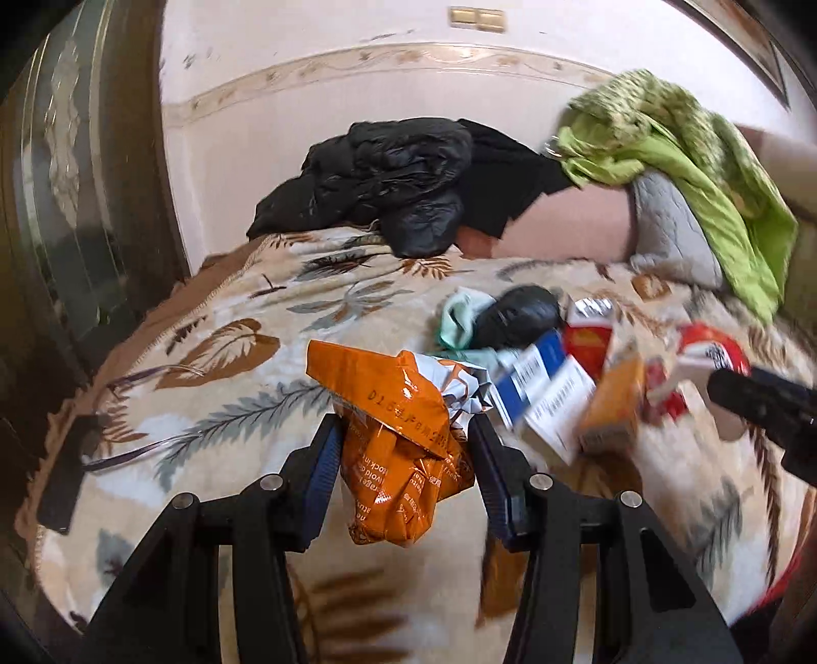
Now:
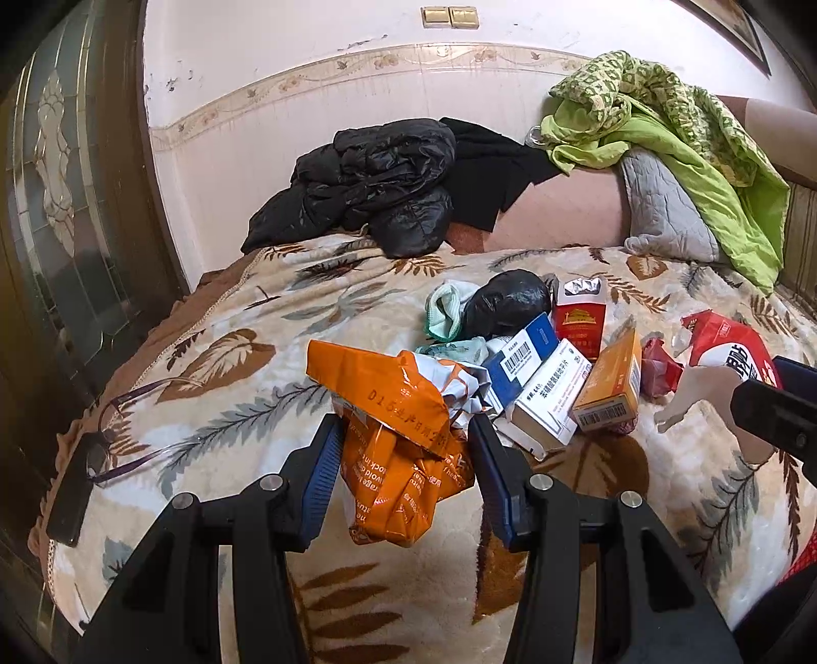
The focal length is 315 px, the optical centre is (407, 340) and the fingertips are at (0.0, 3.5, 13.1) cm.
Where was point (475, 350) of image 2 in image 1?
[485, 361]
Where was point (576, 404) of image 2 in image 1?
[581, 424]
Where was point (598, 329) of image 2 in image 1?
[603, 349]
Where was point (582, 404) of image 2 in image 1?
[586, 424]
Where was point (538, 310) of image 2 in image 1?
[549, 327]
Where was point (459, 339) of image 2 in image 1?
[469, 349]
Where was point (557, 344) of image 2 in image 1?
[563, 360]
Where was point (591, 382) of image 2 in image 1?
[595, 404]
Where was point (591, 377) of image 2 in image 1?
[596, 398]
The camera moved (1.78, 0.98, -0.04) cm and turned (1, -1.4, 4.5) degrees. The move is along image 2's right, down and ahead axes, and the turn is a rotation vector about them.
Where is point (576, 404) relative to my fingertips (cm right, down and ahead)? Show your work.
Match in image 1: (581, 424)
Lens distortion: too large to triangulate
Estimated depth ≈ 20.5 cm
Right of the camera ≈ 12.5 cm
Down from the camera ≈ 4.7 cm
From the fingertips = (right, down, depth) - fingertips = (12.5, 4.7, 20.5) - (0.0, 3.5, 13.1) = (12.5, 1.2, 7.4) cm
Between the fingers? no
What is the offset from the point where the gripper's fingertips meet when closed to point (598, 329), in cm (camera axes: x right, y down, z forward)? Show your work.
Match in image 1: (603, 349)
Lens distortion: too large to triangulate
Estimated depth ≈ 26.5 cm
Right of the camera ≈ 18.6 cm
Down from the camera ≈ -1.0 cm
From the fingertips = (right, down, depth) - fingertips = (18.6, -1.0, 26.5) - (0.0, 3.5, 13.1) = (18.6, -4.5, 13.4) cm
Between the fingers? no
